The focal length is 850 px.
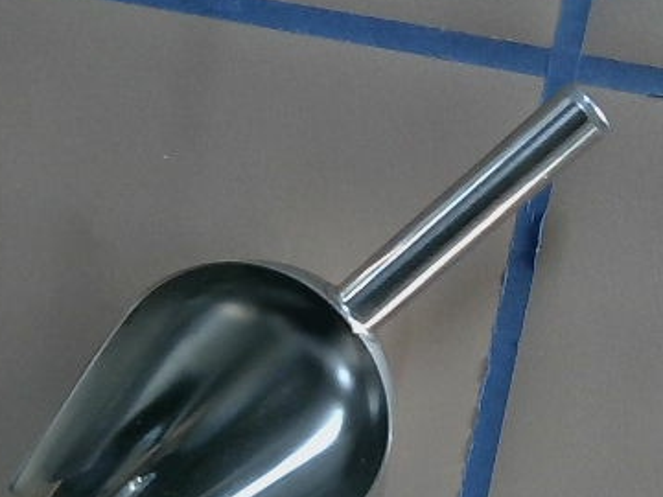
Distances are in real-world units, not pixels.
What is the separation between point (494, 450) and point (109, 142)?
0.18 meters

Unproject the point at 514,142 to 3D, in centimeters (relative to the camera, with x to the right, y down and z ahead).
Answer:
(5.3, -3.1, 24.9)

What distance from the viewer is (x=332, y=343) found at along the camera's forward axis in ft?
0.89

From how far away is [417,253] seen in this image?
25.7 centimetres

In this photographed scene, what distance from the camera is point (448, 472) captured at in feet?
0.99

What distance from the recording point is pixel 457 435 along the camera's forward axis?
30.1 cm

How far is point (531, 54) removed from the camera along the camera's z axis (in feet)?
0.98

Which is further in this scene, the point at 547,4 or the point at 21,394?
the point at 21,394

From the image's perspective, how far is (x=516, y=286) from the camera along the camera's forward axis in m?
0.30

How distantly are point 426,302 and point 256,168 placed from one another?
7.8 cm

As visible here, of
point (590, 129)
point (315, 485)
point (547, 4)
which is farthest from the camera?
point (547, 4)

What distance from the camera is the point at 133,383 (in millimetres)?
287

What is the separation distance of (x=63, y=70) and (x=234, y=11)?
6.6cm

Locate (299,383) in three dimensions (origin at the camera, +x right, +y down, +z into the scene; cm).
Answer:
(-1.1, 4.4, 27.7)

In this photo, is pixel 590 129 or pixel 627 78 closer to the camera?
pixel 590 129

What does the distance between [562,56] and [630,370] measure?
0.370ft

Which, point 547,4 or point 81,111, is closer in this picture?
point 547,4

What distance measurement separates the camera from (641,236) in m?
0.29

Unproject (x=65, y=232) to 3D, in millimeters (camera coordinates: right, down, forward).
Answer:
(-97, -5, 320)

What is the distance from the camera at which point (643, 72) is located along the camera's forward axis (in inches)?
11.59

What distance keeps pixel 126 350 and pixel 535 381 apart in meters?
0.14

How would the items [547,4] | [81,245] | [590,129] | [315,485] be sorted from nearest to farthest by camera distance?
1. [590,129]
2. [315,485]
3. [547,4]
4. [81,245]
